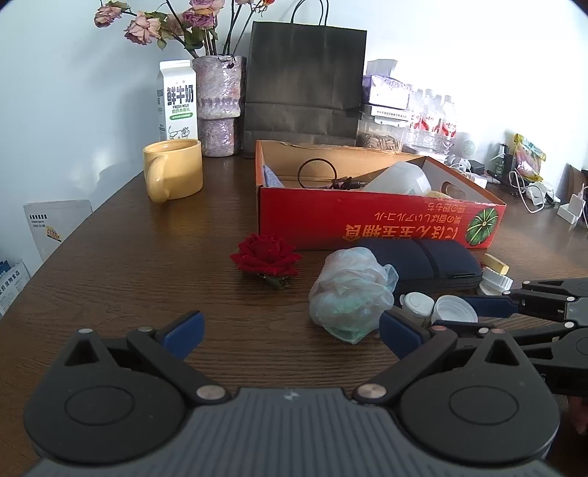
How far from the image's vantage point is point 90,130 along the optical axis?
0.615m

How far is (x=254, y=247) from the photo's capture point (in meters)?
0.234

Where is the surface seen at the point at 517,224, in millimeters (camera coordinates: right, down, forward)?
(465, -42, 425)

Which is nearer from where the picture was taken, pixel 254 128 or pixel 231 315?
pixel 231 315

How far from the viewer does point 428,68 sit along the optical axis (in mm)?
575

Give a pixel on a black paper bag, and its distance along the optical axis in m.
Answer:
(305, 79), 0.517 m

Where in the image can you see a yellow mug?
(173, 171)

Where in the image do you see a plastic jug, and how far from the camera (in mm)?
[399, 178], 317 mm

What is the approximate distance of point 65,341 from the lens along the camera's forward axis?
156 mm

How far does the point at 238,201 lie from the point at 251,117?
27.3 cm

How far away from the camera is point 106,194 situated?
2.399 feet

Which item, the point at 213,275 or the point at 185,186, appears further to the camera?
the point at 185,186

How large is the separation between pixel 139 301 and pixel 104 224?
0.602ft

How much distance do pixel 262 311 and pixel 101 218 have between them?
29.2cm

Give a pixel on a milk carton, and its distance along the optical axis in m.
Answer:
[176,101], 0.469 m

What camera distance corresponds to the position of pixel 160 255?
26.7cm

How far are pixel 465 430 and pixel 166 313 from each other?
214 millimetres

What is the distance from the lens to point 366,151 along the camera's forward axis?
1.506 feet

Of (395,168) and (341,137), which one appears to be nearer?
(395,168)

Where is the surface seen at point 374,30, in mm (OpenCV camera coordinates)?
(211, -553, 524)

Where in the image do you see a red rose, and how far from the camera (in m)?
(266,255), 0.230 m

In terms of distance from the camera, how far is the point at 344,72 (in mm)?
503
